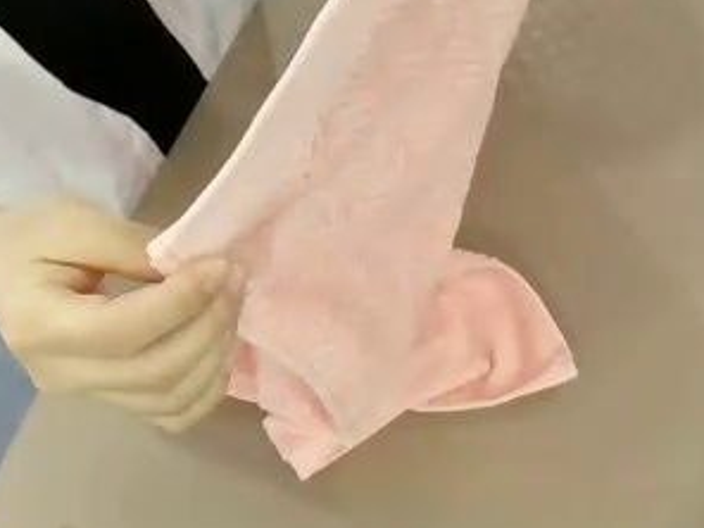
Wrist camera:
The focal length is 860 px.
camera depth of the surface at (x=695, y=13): 30.3 inches
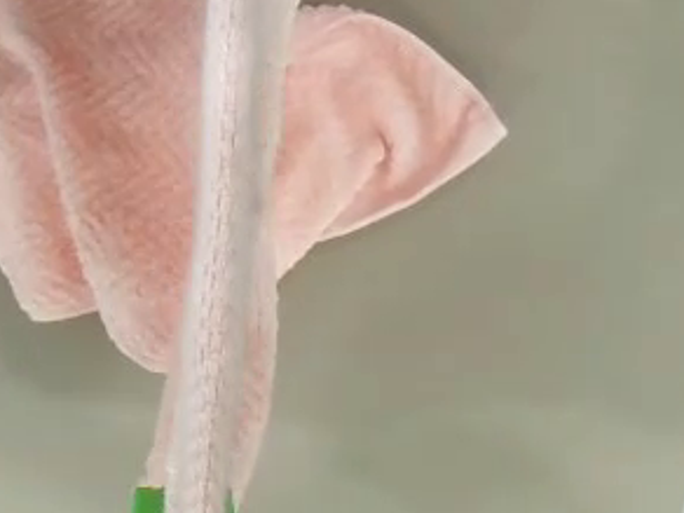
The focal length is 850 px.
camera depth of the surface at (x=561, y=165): 19.4 inches
